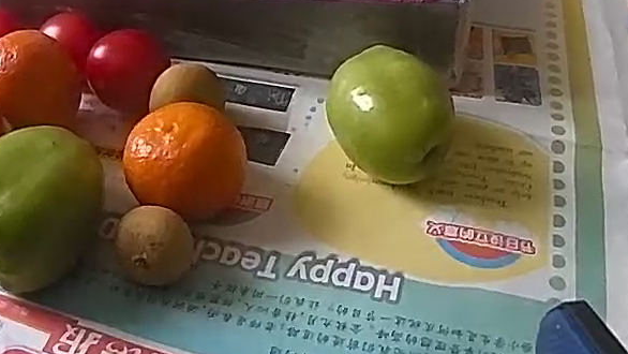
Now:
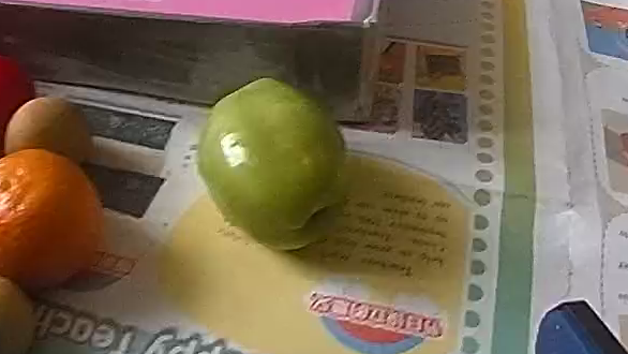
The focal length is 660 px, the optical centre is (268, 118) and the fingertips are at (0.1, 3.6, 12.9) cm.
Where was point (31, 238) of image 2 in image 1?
[193, 172]
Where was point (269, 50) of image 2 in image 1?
[375, 26]
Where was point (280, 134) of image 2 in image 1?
[400, 84]
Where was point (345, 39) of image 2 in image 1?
[442, 14]
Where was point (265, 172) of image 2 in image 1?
[390, 114]
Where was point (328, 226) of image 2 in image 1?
[436, 167]
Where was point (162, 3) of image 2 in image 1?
out of view
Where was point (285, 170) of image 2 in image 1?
[407, 112]
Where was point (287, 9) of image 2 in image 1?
out of view
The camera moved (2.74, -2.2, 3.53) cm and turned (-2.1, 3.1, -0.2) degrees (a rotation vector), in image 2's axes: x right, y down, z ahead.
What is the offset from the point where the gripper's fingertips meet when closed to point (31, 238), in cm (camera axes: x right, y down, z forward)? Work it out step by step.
In image 1: (193, 172)
Lens distortion: too large to triangulate
Depth by eye ≈ 15.7 cm
Right of the camera ≈ -6.0 cm
Down from the camera ≈ 3.0 cm
Offset = (right, down, depth) − fingertips = (-6.0, 3.0, 15.7) − (0.1, 3.6, 12.9) = (-6.1, -0.6, 2.8) cm
Between the fingers? no
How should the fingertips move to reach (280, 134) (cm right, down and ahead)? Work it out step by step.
In image 1: (400, 84)
Lens distortion: small
Corrected for the turn = (400, 84) rotated by (2.1, -3.1, 0.2) degrees = (364, 61)
Disparity in x = 364 − 280 = 84 px
Pixels from centre = 364 − 268 = 96 px
Depth = (focal length × move right − pixels from centre × move ahead) / disparity = (660 × 2.74 − 96 × 3.53) / 84 = (1808.4 − 338.88) / 84 = 1469.52 / 84 = 17.5 cm
Right of the camera = (x − centre x) × depth / focal length = (280 − 268) × 17.5 / 660 = 0.3 cm
Down from the camera = (y − centre y) × depth / focal length = (134 − 118) × 17.5 / 660 = 0.4 cm
Offset = (right, down, depth) − fingertips = (0.3, 0.4, 17.5) − (0.1, 3.6, 12.9) = (0.2, -3.2, 4.6) cm
Between the fingers? no
